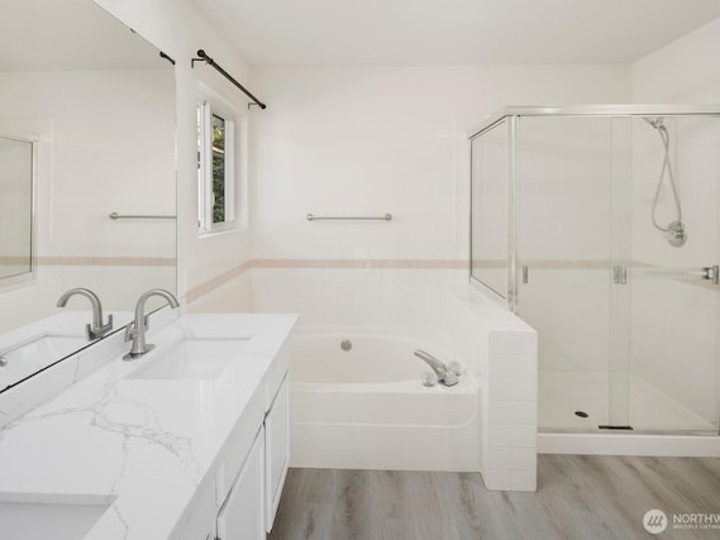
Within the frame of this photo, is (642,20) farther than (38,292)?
Yes

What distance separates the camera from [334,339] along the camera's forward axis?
365 cm

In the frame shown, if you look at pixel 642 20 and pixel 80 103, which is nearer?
pixel 80 103

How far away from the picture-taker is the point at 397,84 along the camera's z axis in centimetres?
372

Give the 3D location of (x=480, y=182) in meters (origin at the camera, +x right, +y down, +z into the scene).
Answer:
(0.82, -0.59, 3.46)

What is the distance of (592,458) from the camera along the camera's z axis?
9.03 ft

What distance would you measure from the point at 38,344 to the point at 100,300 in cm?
32

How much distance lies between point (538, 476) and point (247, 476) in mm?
1749

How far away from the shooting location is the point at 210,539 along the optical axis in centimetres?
111

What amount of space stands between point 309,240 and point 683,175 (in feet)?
7.94

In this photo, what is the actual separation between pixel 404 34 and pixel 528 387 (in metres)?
2.15

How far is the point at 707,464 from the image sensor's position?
269cm

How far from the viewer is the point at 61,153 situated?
1.43m

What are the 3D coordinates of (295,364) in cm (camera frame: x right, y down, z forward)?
(-46, 67, 358)

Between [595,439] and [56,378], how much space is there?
2.62 m

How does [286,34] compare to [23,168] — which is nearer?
[23,168]

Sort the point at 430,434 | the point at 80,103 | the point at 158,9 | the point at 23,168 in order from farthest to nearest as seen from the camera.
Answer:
the point at 430,434 > the point at 158,9 > the point at 80,103 > the point at 23,168

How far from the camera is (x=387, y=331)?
3813mm

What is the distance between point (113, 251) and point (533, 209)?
2185 millimetres

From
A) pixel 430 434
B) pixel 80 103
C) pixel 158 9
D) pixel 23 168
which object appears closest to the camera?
pixel 23 168

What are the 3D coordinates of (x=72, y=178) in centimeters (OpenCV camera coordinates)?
(-85, -27, 149)

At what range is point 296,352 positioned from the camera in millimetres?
3604

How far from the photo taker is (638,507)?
2302 millimetres
